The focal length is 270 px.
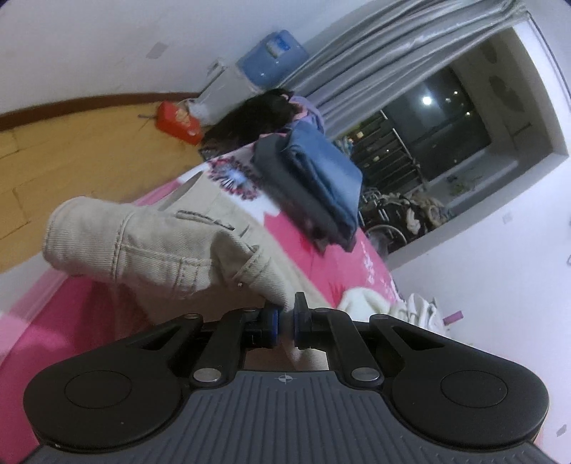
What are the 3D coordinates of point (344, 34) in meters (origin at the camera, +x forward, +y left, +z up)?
(1.312, -0.363, 1.271)

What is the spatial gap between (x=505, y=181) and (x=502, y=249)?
95.6 cm

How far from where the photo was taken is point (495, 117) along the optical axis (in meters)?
2.408

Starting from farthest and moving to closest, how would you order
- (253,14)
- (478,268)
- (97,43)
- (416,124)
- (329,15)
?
1. (416,124)
2. (478,268)
3. (329,15)
4. (253,14)
5. (97,43)

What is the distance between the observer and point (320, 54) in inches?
55.28

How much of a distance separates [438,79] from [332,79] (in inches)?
85.36

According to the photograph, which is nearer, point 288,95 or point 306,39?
point 288,95

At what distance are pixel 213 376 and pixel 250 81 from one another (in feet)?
5.375

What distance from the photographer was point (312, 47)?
4.689 feet

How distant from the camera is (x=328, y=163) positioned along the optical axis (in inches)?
24.03

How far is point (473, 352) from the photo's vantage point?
6.1 cm

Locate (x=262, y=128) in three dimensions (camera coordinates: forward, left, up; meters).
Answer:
(1.228, 0.121, 0.519)

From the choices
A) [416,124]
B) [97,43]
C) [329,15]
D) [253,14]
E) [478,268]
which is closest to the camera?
[97,43]

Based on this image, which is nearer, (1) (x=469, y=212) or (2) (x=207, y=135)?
(2) (x=207, y=135)

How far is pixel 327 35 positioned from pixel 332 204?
58.99 inches

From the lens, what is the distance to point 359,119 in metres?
1.574

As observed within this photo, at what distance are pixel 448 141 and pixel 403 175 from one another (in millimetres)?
822

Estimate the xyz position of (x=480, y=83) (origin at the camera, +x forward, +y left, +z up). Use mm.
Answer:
(2259, -2406, 1890)

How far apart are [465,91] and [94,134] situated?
12.516 feet

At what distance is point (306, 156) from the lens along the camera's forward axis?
51.6 cm

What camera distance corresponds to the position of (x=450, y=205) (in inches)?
96.76

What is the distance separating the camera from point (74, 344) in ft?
0.468
